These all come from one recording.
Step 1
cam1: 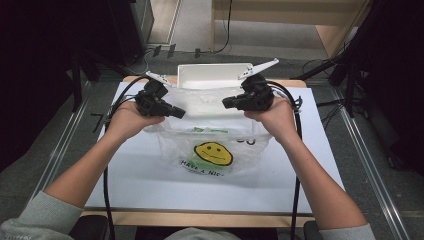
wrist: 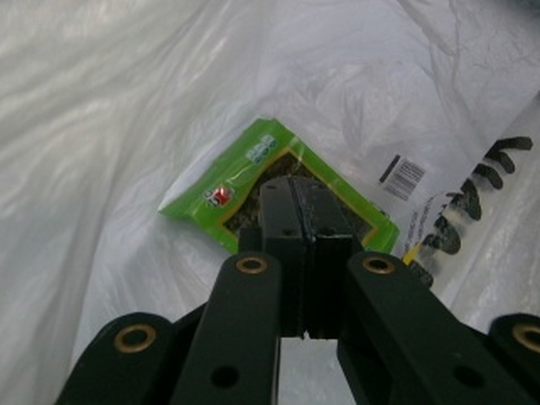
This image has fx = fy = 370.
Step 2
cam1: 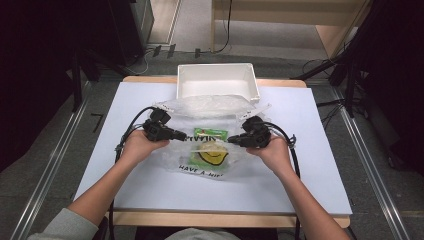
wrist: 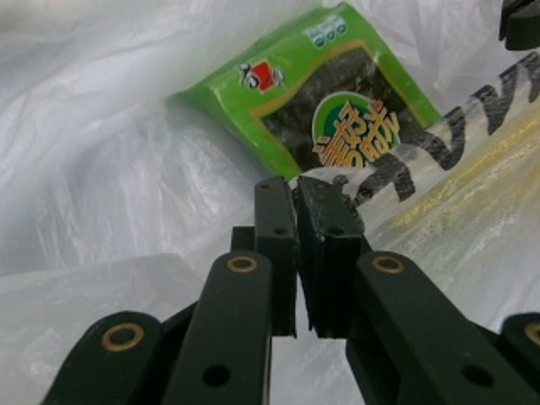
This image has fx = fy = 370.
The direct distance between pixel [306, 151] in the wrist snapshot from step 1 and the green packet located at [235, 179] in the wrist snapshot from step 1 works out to 64 mm.
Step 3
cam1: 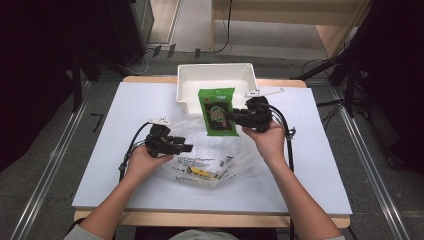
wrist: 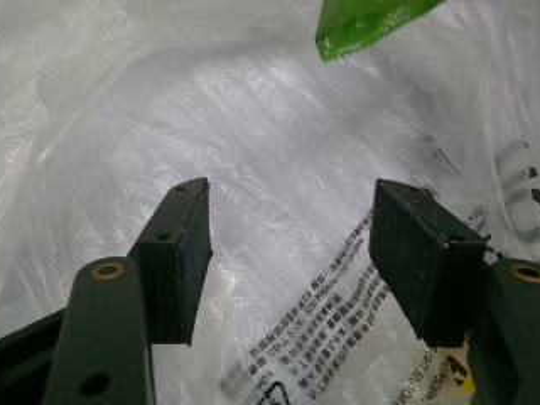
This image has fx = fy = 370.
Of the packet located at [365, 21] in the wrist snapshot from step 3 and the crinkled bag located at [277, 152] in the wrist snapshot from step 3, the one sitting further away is the crinkled bag.
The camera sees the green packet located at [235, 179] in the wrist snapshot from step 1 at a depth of 258 mm.
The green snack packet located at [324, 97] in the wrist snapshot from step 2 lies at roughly 167 mm from the camera.
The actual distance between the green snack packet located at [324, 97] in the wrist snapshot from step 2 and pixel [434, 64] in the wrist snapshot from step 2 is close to 112 mm.
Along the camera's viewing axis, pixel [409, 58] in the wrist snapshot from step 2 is 227 mm out.
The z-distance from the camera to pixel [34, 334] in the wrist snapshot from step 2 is 118 mm.
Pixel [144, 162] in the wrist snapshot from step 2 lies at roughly 148 mm from the camera.
